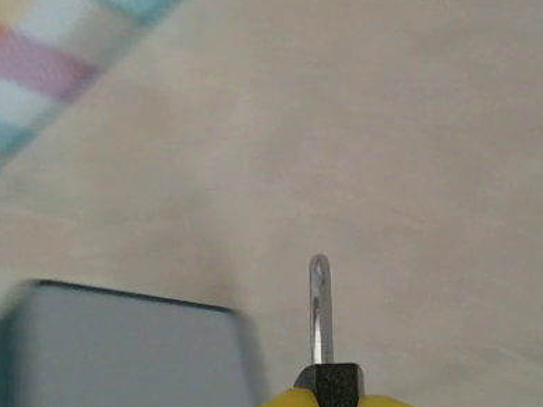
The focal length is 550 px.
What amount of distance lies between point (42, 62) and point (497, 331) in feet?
1.809

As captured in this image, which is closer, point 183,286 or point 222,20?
point 183,286

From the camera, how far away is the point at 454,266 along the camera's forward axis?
224 millimetres

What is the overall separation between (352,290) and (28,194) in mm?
479

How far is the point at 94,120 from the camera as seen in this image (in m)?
0.544

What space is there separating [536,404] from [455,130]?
0.119 metres

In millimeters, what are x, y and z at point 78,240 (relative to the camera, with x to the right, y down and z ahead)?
(-169, 33, 505)

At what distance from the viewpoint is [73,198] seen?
1.755 feet

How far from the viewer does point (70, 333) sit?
0.235 metres

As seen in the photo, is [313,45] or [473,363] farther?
[313,45]

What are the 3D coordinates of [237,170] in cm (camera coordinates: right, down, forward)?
(-2.0, -2.1, 35.3)

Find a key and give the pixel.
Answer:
(321, 307)

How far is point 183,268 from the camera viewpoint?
0.373m

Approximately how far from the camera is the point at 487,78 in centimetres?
23.4

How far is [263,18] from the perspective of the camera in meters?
0.374

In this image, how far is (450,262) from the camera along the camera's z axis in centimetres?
22.6

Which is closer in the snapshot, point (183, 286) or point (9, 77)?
point (183, 286)

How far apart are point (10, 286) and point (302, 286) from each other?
42.6cm
